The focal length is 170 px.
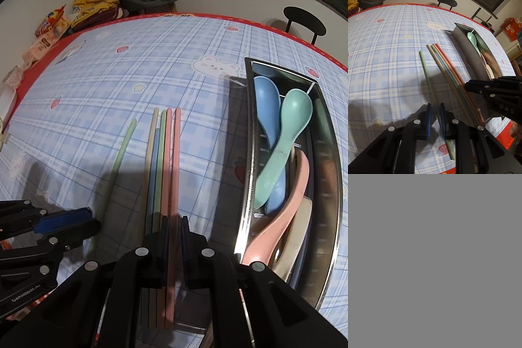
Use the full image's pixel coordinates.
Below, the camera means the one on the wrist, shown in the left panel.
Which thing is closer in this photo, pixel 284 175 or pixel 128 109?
pixel 284 175

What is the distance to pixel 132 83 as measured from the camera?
0.198m

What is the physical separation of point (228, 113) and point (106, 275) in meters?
0.175

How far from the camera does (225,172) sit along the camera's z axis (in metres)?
0.144

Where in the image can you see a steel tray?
[334,171]

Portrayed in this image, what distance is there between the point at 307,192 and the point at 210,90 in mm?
156

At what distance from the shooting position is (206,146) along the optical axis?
0.154 m

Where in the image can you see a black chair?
(305, 19)

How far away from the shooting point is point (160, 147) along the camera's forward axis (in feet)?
0.522

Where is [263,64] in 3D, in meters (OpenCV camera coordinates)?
(0.097, -0.120, 0.131)

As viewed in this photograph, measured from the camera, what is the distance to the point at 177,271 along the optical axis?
0.123 metres

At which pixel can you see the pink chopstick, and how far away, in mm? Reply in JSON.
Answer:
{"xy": [176, 166], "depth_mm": 151}

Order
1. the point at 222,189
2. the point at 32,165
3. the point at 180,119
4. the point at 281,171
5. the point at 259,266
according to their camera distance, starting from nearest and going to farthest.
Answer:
the point at 259,266 → the point at 281,171 → the point at 222,189 → the point at 180,119 → the point at 32,165

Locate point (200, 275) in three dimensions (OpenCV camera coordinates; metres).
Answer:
(0.013, 0.048, 0.067)

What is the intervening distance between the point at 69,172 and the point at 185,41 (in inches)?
10.98

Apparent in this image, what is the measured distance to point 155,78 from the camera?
194 mm

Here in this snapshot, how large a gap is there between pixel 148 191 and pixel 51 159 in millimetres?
157

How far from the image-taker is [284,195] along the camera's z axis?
11.4 cm

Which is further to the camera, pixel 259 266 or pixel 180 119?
pixel 180 119

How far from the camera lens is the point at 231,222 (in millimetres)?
130
